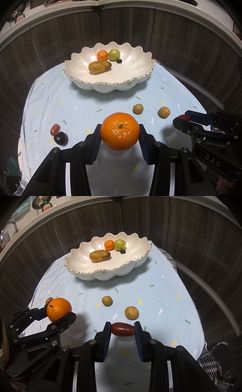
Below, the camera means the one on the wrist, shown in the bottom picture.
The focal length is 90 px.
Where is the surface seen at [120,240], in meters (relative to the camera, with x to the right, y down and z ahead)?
(-0.007, -0.228, 0.306)

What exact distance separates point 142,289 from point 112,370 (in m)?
0.190

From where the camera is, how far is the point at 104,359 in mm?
64

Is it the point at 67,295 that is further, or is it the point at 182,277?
the point at 182,277

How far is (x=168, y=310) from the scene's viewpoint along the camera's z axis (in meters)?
0.183

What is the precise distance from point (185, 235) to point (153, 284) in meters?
0.279

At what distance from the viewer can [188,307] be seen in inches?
6.97

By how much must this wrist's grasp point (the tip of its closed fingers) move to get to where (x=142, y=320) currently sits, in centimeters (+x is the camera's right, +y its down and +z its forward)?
(4.0, 0.6, 5.1)

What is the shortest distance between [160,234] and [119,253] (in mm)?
242

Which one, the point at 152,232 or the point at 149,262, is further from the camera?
the point at 152,232

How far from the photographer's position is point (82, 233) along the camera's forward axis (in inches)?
17.17

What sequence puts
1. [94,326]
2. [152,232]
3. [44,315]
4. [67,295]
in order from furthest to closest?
[152,232]
[67,295]
[94,326]
[44,315]

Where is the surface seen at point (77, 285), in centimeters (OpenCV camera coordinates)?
(-14.1, -4.4, 26.4)

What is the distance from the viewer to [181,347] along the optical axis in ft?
0.203

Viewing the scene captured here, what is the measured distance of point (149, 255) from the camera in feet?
1.012

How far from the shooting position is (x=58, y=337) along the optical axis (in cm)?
8.1

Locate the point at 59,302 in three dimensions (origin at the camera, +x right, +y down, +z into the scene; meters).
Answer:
(-0.099, 0.004, 0.122)

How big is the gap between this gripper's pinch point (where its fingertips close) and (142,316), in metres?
0.068

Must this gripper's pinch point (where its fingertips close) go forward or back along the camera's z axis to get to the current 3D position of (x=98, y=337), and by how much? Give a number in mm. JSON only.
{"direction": "back", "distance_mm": 45}

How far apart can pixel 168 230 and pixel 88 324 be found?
18.62 inches

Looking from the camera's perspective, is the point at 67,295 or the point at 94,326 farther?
the point at 67,295

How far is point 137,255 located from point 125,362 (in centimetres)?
31.0

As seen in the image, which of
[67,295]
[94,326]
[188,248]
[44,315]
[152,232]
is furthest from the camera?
[152,232]

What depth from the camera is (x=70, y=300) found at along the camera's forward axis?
23.3 centimetres

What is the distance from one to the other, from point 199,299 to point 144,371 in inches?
16.74

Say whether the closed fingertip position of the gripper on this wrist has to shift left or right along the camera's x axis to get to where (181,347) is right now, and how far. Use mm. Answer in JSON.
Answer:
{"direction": "right", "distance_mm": 50}

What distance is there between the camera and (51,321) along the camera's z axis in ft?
0.376
